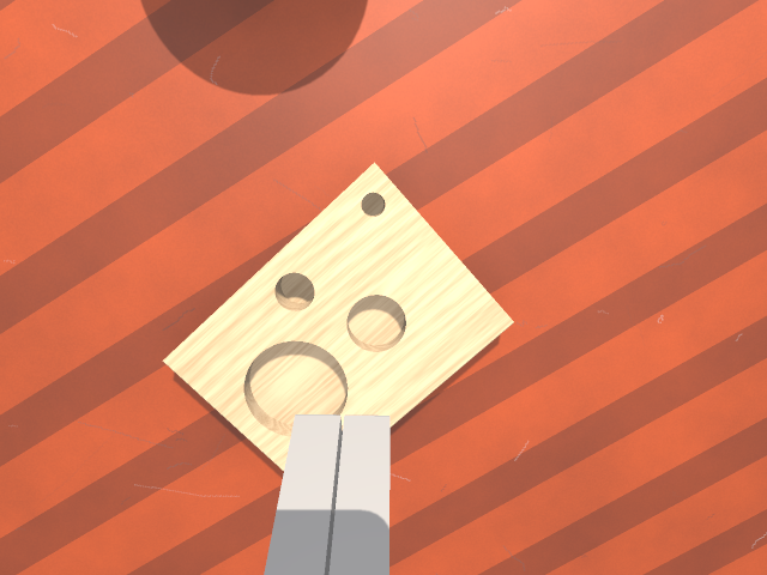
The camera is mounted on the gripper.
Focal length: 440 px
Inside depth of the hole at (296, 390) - 0.4 inches
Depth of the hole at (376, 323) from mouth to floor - 0.3 inches
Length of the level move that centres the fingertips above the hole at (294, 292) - 1.2 inches
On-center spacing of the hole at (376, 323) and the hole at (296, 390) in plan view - 1.6 inches
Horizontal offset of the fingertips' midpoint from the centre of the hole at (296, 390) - 1.2 inches
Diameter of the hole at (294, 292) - 0.6 inches
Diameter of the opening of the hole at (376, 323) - 0.9 inches
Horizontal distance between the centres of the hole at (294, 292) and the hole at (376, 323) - 1.3 inches
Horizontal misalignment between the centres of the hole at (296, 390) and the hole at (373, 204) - 3.1 inches
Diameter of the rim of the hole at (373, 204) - 0.3 inches
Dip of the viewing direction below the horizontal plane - 78 deg
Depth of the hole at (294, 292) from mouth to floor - 0.5 inches
